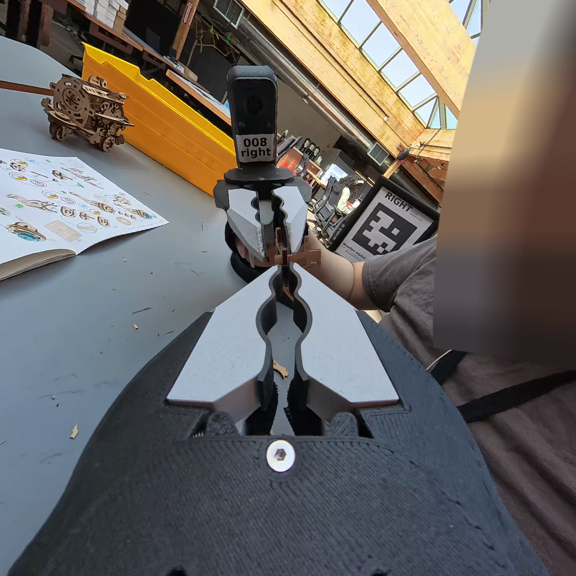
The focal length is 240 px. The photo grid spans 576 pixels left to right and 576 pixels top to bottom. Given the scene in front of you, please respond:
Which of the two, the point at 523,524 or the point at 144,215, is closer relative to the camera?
the point at 523,524

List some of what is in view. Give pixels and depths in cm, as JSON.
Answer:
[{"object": "finished wooden model", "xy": [85, 113], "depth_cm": 32.4}, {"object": "open instruction booklet", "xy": [62, 202], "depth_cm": 24.0}, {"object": "grey table", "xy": [93, 327], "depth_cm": 18.0}, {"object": "yellow bin", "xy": [162, 118], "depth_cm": 44.4}]

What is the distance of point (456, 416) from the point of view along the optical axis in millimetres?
61

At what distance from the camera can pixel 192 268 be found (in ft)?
1.01

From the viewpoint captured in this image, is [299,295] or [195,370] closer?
[195,370]

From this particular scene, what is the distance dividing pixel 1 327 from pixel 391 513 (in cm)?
21.9

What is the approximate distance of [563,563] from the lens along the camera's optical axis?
0.17 meters

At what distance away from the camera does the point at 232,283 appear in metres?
0.34

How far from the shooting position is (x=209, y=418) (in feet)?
0.20

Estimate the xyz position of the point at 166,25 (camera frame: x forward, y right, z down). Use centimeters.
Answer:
(488.2, -246.4, -531.2)

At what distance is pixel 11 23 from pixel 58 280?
11.177 ft

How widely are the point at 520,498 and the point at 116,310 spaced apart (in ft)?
1.19

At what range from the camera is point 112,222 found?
0.27 m

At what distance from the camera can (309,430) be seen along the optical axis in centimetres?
22.6

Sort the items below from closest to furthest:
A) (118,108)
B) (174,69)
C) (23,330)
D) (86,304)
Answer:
(23,330) < (86,304) < (118,108) < (174,69)

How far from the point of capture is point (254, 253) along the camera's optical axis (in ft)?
0.56

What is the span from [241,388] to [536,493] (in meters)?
0.28

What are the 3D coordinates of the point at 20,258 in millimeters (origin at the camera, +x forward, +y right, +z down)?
(167, -185, -21)
